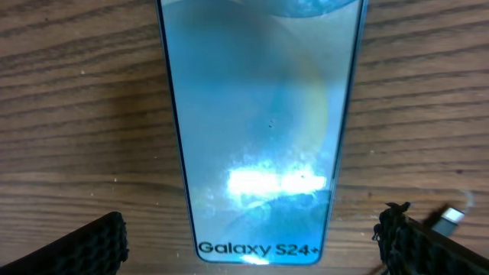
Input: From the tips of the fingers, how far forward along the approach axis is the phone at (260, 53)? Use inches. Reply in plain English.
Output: The approach depth from the fingertips to the phone at (260, 53) is about 1.2 in.
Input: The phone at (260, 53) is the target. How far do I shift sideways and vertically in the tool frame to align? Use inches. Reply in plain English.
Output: The alignment correction needed for the phone at (260, 53) in the end effector's frame is 0.3 in right and 2.3 in up.
